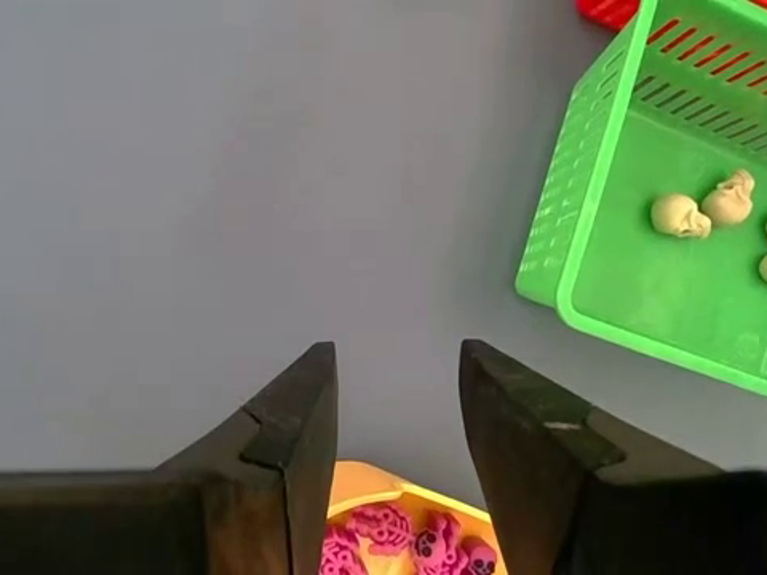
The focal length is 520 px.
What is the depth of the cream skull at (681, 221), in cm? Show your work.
Physical size ≈ 1.6 cm
Endpoints: (681, 195), (681, 237)
Size in pixels = 237 − 195 = 42 px
Depth = focal length × physical size / size in pixels = 520 × 1.6 / 42 = 19.8 cm
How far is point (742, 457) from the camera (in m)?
0.223
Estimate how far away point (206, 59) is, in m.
0.185
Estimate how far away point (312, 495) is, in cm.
7.6
